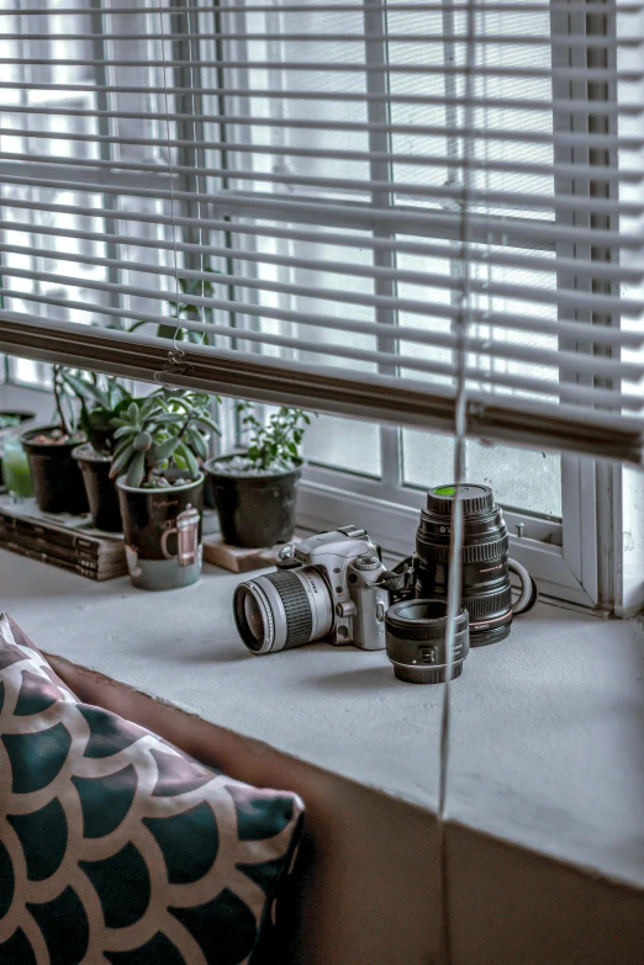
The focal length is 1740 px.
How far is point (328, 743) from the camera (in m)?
1.381
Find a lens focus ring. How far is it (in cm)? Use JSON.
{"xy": [466, 550], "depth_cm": 145.9}
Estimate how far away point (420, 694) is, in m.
1.441
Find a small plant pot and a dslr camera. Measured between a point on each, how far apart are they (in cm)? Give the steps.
Small plant pot: pixel (163, 534), depth ≈ 164.6 cm
Dslr camera: pixel (316, 595), depth ≈ 150.7 cm
Offset across the image ≈ 15.3 cm
Depth offset = 164.6 - 150.7 = 13.9 cm
Distance = sqrt(offset across the image^2 + depth offset^2) = sqrt(15.3^2 + 13.9^2) = 20.7 cm
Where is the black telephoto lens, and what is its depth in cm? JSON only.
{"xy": [474, 558], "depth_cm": 146.3}
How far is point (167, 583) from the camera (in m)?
1.678
